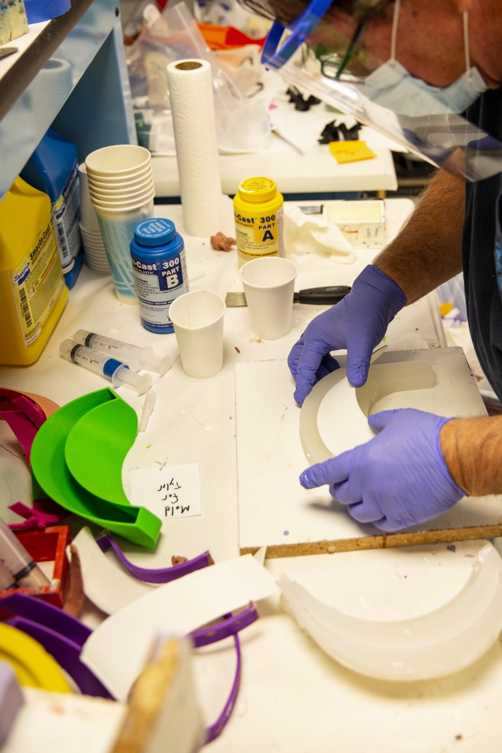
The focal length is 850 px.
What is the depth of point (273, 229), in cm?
124.7
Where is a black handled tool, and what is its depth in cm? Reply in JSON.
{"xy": [302, 297], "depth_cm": 127.7}
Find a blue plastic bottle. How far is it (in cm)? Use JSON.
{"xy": [61, 196], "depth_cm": 126.5}
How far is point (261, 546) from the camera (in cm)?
93.9
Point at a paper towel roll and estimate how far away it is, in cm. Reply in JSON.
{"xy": [196, 144], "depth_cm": 134.6}
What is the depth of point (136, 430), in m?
1.088
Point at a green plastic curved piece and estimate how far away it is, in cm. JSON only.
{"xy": [98, 451], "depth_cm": 103.2}
